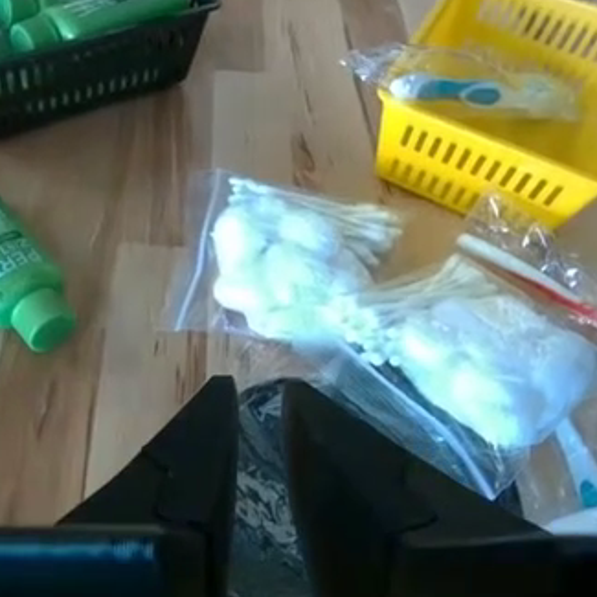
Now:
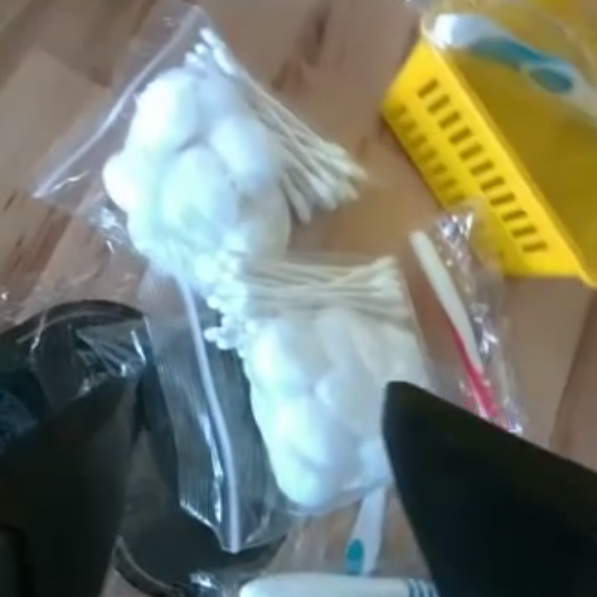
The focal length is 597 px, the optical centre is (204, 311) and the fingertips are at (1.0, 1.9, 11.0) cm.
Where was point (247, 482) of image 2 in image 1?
[465, 439]
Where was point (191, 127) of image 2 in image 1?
[262, 233]
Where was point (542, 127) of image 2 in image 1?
[498, 133]
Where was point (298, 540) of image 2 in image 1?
[531, 483]
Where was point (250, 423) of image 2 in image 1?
[433, 406]
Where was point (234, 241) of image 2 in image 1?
[338, 290]
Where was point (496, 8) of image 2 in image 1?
[423, 62]
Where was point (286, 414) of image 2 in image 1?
[459, 378]
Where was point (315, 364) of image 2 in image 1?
[456, 337]
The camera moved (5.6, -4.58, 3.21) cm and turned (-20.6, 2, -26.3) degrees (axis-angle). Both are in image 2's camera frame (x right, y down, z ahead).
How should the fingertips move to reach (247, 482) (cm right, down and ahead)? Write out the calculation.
In image 1: (465, 439)
Lens distortion: small
Without the rotation = (465, 439) rotated by (20.6, -2, 26.3) degrees = (399, 321)
Disparity in y = 321 − 482 = -161 px
Pixels from centre = 321 − 311 = 10 px
Depth = (focal length × move down − pixels from centre × move ahead) ÷ disparity = (597 × (-4.58) − 10 × 3.21) ÷ (-161) = (-2734.26 − 32.1) ÷ (-161) = -2766.36 ÷ (-161) = 17.2 cm
Right of the camera = (x − centre x) × depth ÷ focal length = (247 − 204) × 17.2 ÷ 597 = 1.2 cm
Down from the camera = (y − centre y) × depth ÷ focal length = (482 − 311) × 17.2 ÷ 597 = 4.9 cm
Offset = (right, down, depth) − fingertips = (1.2, 4.9, 17.2) − (1.0, 1.9, 11.0) = (0.2, 3.0, 6.2) cm
If I closed now, would that point be between the fingertips? no
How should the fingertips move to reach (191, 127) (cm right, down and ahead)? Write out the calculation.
In image 1: (262, 233)
Lens distortion: small
Without the rotation = (262, 233) rotated by (20.6, -2, 26.3) degrees = (331, 37)
Disparity in x = 331 − 191 = 140 px
Pixels from centre = 331 − 204 = 127 px
Depth = (focal length × move right − pixels from centre × move ahead) ÷ disparity = (597 × 5.6 − 127 × 3.21) ÷ 140 = (3343.2 − 407.67) ÷ 140 = 2935.53 ÷ 140 = 21.0 cm
Right of the camera = (x − centre x) × depth ÷ focal length = (191 − 204) × 21.0 ÷ 597 = -0.5 cm
Down from the camera = (y − centre y) × depth ÷ focal length = (127 − 311) × 21.0 ÷ 597 = -6.5 cm
Offset = (right, down, depth) − fingertips = (-0.5, -6.5, 21.0) − (1.0, 1.9, 11.0) = (-1.5, -8.4, 10.0) cm
If I closed now, would that point be between the fingertips? no
